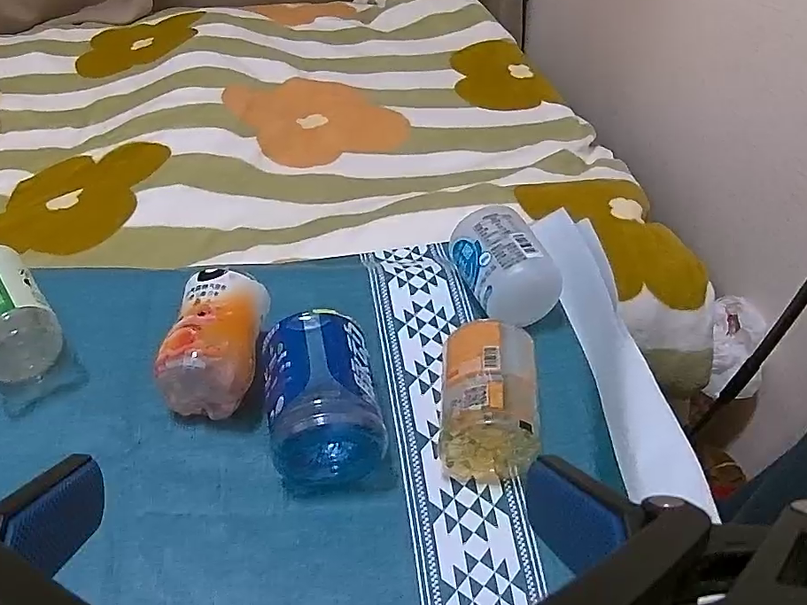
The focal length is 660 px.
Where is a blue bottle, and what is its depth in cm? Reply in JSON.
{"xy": [322, 405], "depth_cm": 34.7}
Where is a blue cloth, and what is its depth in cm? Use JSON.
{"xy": [203, 549], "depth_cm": 34.7}
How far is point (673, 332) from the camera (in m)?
0.598
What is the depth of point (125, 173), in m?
0.880
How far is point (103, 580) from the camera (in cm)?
33.2
